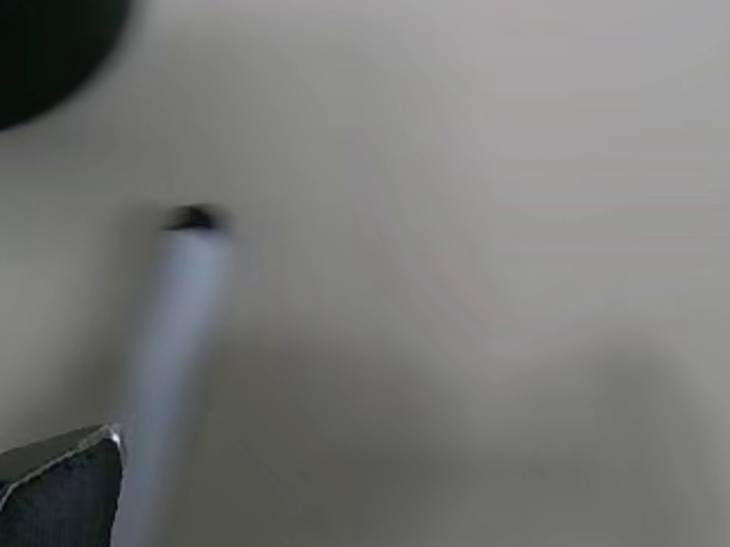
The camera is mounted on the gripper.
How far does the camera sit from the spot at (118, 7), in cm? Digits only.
14.9
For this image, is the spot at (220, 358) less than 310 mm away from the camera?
yes
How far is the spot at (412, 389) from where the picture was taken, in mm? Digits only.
123
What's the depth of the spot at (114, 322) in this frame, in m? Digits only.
0.124
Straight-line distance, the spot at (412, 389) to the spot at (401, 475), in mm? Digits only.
13
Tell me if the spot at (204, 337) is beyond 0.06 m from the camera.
yes
